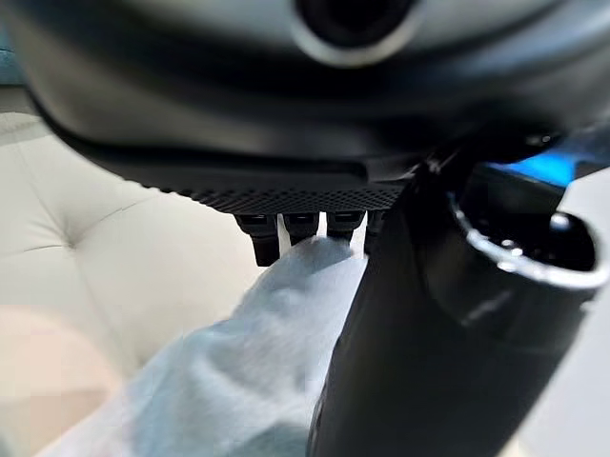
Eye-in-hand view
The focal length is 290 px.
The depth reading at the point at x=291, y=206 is 3.6 inches.
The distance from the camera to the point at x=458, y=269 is 2.4 inches.
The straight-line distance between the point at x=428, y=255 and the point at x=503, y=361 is 1.1 inches.
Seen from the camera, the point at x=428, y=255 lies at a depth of 2.6 inches.
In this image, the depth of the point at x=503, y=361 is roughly 2.5 inches.
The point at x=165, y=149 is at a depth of 2.5 inches.
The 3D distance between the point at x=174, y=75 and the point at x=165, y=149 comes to 0.7 inches.
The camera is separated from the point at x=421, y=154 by 2.4 inches.
